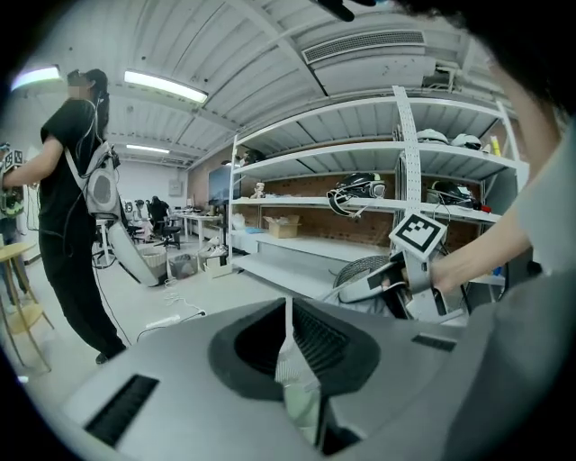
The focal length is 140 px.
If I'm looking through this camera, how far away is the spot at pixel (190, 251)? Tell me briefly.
257 centimetres from the camera.
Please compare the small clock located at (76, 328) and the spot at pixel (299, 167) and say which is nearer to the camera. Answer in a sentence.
I can't tell, because I don't see any small clock.
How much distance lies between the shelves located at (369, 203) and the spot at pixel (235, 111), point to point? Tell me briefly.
About 302 centimetres apart.
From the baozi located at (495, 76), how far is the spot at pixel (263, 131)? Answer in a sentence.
This image doesn't seem to have a baozi in it.
